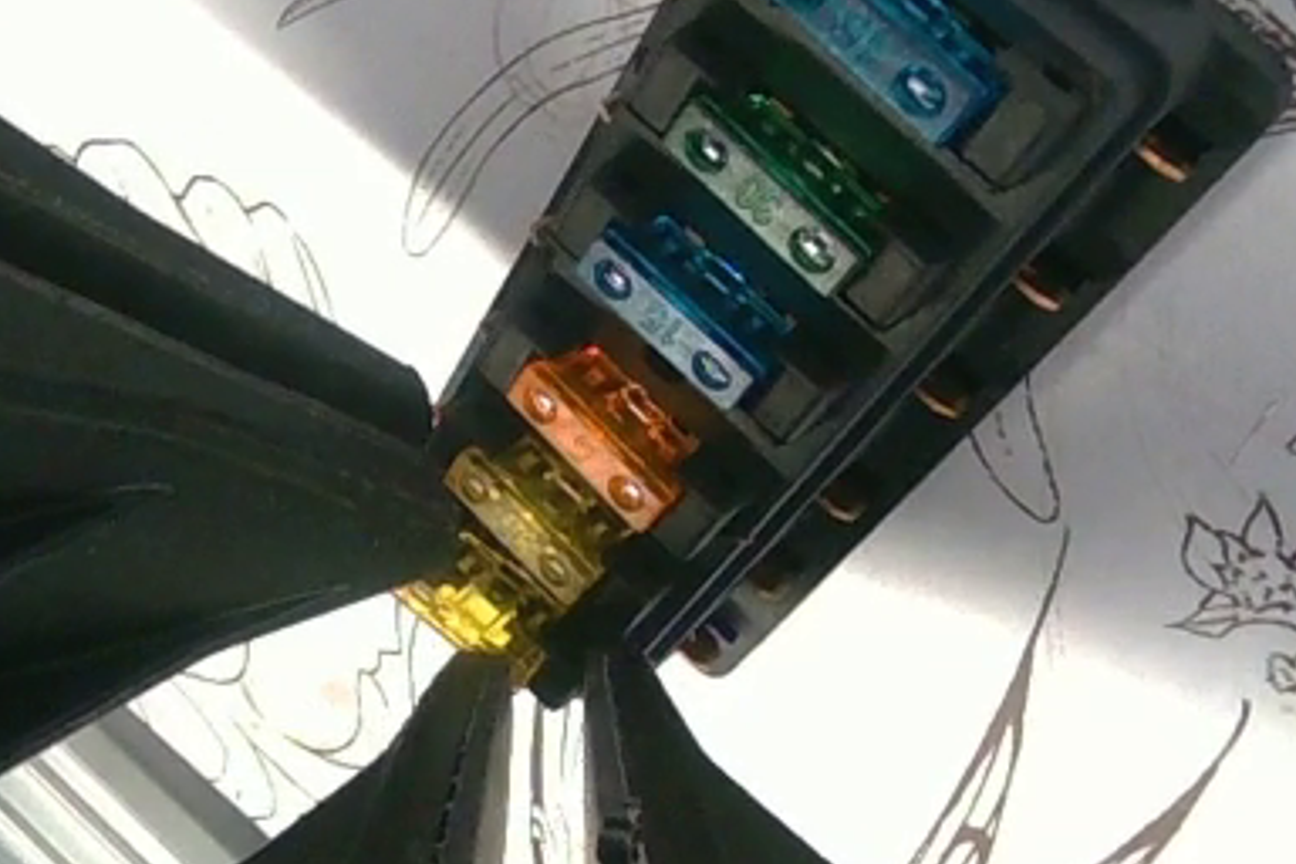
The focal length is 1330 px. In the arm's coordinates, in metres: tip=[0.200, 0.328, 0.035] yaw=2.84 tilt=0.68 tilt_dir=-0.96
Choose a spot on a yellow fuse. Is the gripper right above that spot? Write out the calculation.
Yellow fuse: at (521, 555)
Where the gripper would land: (520, 665)
Gap right in the picture ≈ 0.002 m
Gap up in the picture ≈ 0.015 m
Picture right, in the arm's axes = (cos(yaw), sin(yaw)) = (cos(2.84), sin(2.84)) = (-0.955, 0.297)
Picture up, in the arm's axes = (-sin(yaw), cos(yaw)) = (-0.297, -0.955)
Move = gap right × picture right + gap up × picture up = 0.002 × (-0.955, 0.297) + 0.015 × (-0.297, -0.955) = (-0.006, -0.014) m
New position = tip + move = (0.200, 0.328) + (-0.006, -0.014) = (0.194, 0.314) m
Length of the move = √((-0.006)² + (-0.014)²) = 0.015 m
Lined up (within 0.02 m)? 0.015 < 0.02, so yes
